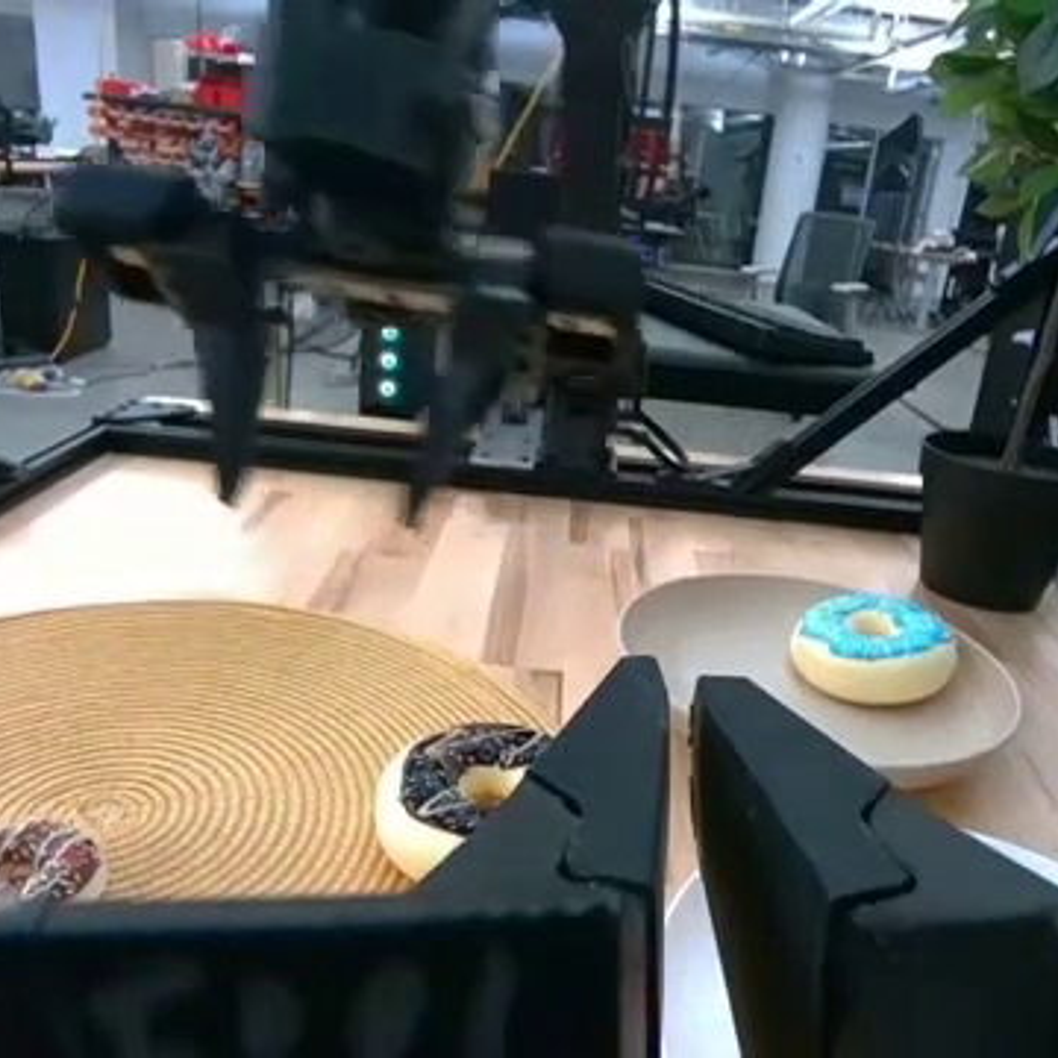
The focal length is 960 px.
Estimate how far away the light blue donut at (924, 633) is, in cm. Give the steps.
Physical size ~ 7.8 cm
Edge pixels: (800, 627), (947, 627)
Size in the image = 947 - 800 = 147 px
Distance = focal length * physical size / size in the image = 960 * 7.8 / 147 = 50.9 cm
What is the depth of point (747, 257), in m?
4.598
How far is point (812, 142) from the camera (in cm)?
452.0
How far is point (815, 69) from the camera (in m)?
4.423
